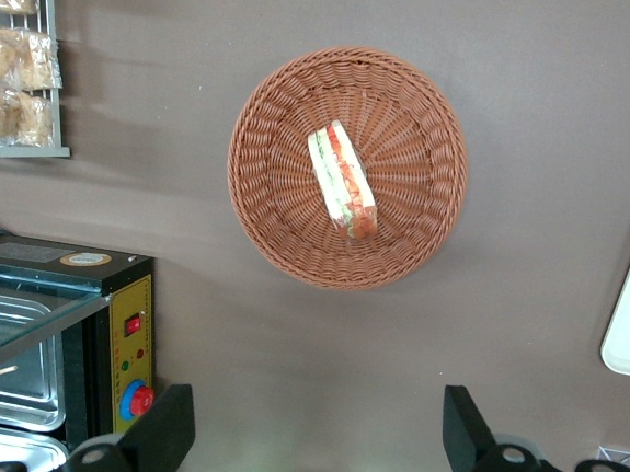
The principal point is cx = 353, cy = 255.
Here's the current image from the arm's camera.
Q: Assuming camera axes x right, y forward, z up, what's the position vector of the sandwich with respect to the gripper fingertips, in millimetres?
A: (0, 303, 134)
